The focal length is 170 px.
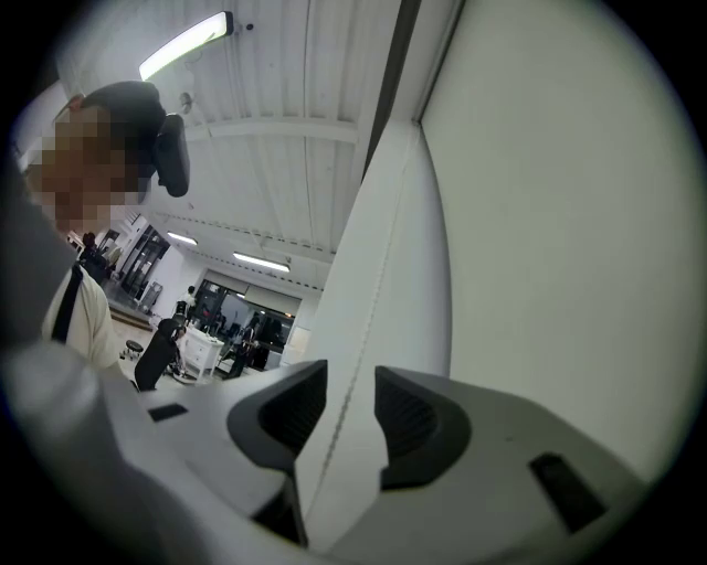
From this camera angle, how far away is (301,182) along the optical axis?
154.4cm

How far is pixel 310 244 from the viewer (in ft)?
8.240

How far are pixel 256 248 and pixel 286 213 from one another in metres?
1.201

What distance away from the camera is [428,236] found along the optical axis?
0.283 m

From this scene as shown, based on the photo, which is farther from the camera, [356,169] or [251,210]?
[251,210]

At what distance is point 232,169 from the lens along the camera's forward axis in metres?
1.465

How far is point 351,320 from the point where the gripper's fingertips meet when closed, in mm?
94

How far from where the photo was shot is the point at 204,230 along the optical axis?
2563 millimetres

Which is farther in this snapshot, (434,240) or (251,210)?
(251,210)

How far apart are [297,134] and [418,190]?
123.0 cm

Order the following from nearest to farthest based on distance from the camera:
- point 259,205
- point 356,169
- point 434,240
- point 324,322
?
1. point 324,322
2. point 434,240
3. point 356,169
4. point 259,205

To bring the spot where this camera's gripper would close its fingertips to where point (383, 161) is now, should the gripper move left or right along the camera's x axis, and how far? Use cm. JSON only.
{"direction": "right", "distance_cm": 8.7}

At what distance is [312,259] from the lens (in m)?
2.586

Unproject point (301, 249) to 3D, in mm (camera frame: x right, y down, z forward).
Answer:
(-845, -492, 2585)

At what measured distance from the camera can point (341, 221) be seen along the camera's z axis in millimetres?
1927

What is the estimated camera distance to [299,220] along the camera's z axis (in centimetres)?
206.3

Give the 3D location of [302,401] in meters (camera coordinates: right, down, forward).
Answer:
(-0.026, 0.060, 0.071)

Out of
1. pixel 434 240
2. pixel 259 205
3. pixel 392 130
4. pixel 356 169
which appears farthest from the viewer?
pixel 259 205

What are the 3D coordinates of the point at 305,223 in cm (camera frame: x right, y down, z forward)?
(-64.1, -76.0, 210.4)

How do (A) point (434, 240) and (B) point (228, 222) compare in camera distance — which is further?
(B) point (228, 222)

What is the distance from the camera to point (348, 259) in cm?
23.7

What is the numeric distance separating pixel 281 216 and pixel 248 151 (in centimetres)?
92.6

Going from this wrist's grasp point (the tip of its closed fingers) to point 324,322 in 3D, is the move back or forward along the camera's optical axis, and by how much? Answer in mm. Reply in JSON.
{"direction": "forward", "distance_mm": 87}

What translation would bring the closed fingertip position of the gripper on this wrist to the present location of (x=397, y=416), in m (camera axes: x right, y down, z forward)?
(0.029, 0.015, -0.038)

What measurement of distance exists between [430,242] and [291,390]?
11.59 inches

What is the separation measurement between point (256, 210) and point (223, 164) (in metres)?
0.739

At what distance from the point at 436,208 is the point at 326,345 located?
1.144 feet
